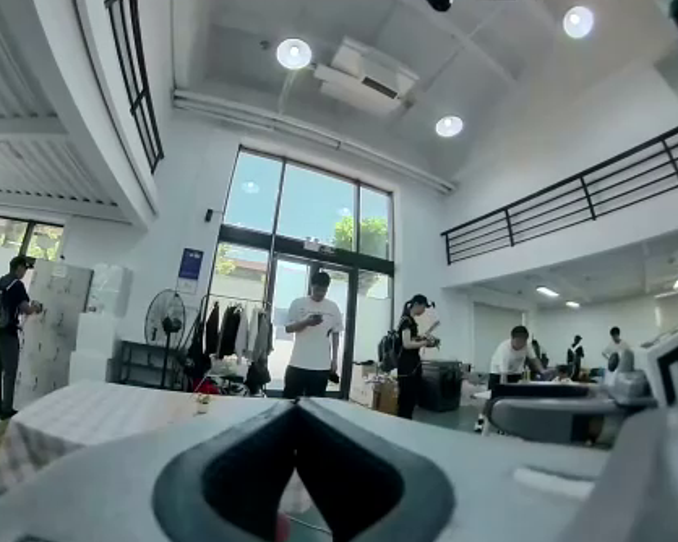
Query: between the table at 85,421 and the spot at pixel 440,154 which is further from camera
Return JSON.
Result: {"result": "spot at pixel 440,154"}
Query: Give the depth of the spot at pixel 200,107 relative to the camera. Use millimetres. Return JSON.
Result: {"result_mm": 3256}
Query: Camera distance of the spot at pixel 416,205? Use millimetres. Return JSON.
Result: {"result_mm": 5427}
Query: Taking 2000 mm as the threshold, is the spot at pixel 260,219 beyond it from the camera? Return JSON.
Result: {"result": true}
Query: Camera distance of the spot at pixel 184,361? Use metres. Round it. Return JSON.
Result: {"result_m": 2.63}
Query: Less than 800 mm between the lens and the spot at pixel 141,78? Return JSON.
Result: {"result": false}
